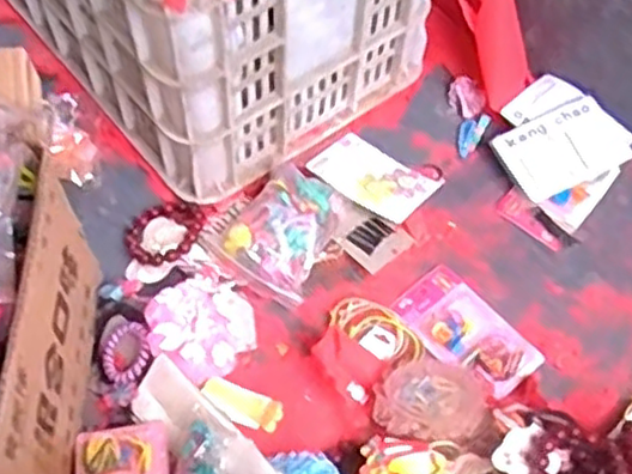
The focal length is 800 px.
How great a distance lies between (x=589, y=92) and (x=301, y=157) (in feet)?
1.111

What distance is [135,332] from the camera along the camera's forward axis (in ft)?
2.457

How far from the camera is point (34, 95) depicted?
652 millimetres

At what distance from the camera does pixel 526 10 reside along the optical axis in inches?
35.14

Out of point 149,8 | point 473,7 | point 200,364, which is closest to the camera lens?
point 149,8

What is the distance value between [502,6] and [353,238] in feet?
1.010

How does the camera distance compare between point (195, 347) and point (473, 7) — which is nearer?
point (195, 347)

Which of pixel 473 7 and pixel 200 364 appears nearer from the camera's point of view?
pixel 200 364

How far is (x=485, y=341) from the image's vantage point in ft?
2.567

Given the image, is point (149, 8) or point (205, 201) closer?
point (149, 8)

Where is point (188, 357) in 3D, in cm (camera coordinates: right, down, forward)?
(-11.4, 10.8, 71.5)

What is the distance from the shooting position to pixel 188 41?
2.215ft

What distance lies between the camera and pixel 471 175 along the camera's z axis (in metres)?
0.900

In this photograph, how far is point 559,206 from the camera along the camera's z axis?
869 millimetres

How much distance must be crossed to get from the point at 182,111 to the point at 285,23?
4.93 inches

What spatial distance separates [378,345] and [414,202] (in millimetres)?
167

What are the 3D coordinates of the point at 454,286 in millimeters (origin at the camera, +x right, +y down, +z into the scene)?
(139, 50, 816)

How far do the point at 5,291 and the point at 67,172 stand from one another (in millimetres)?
353

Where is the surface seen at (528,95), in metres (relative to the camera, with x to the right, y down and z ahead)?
(0.242, -0.162, 0.926)

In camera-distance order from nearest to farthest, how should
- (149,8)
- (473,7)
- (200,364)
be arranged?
(149,8), (200,364), (473,7)

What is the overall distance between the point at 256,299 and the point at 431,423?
0.210 m

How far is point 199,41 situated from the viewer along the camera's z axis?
2.235 feet

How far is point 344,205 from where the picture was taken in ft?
2.743
